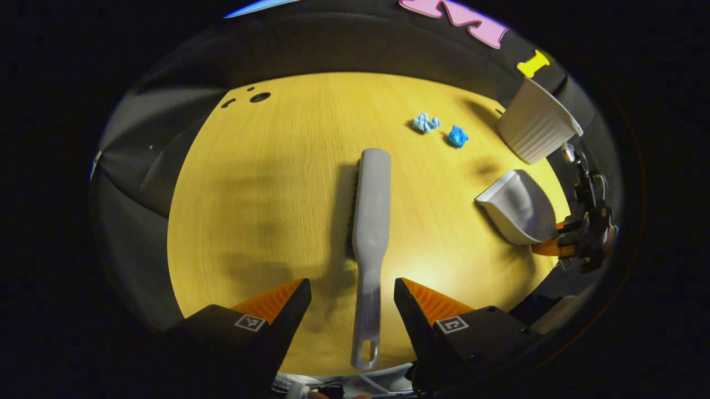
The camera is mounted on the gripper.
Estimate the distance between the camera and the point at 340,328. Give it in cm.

16.1 centimeters

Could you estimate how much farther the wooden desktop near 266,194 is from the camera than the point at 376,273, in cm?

8.0 centimeters

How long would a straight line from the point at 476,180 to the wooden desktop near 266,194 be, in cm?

34.9 centimeters

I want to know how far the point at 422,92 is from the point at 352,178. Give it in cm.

37.0 centimeters

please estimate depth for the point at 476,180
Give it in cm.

26.8 centimeters

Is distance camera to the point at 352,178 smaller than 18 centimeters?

no

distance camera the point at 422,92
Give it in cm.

35.9 centimeters

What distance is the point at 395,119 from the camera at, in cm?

30.1 centimeters

